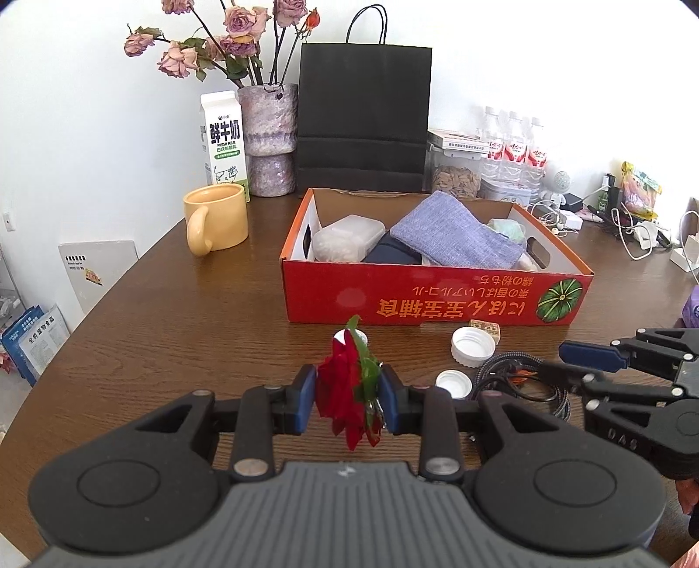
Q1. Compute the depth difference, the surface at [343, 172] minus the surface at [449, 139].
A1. Around 9.6 cm deeper.

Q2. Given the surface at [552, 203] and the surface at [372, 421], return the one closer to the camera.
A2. Should be the surface at [372, 421].

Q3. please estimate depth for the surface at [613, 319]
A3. Close to 33.1 cm.

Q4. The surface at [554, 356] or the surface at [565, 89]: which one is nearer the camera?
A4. That would be the surface at [554, 356].

